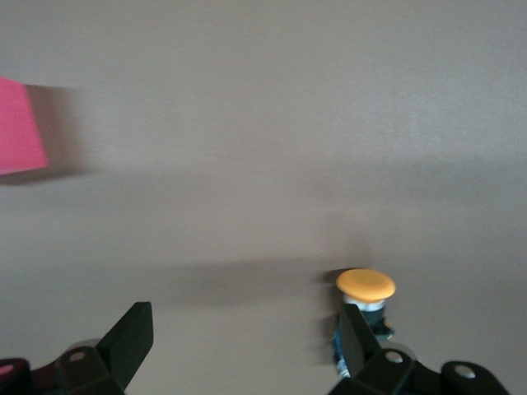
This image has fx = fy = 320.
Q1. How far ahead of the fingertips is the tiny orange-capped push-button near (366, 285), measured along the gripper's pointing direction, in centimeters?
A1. ~5.8 centimeters.

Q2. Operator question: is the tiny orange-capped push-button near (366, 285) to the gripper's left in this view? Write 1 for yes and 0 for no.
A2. 0

